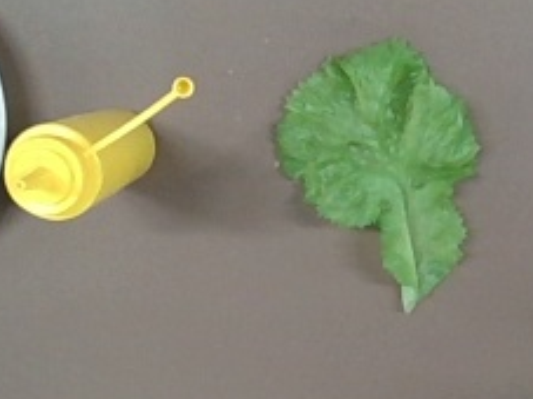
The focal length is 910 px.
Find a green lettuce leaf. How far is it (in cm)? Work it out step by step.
Position in the image: (379, 146)
Opposite edges: (317, 72), (464, 243)
Apparent size = √((464 - 317)² + (243 - 72)²) = 225 px
Real size ≈ 14.3 cm
Distance = focal length × real size / apparent size = 910 × 14.3 / 225 = 57.8 cm
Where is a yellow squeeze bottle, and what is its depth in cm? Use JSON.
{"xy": [71, 163], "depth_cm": 42.9}
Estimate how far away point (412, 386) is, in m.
0.614
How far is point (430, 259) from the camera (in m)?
0.584
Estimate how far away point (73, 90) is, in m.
0.571
